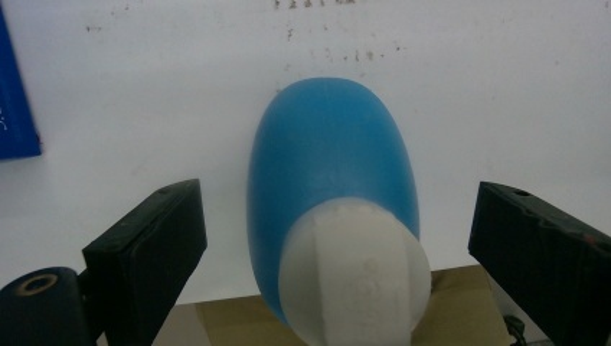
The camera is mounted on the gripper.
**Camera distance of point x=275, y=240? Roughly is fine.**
8 cm

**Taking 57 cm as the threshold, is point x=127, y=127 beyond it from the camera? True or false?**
false

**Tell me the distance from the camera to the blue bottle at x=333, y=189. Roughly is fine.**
8 cm

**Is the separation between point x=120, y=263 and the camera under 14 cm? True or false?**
true

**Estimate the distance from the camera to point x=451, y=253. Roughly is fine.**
27 cm

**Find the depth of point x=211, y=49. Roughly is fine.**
23 cm

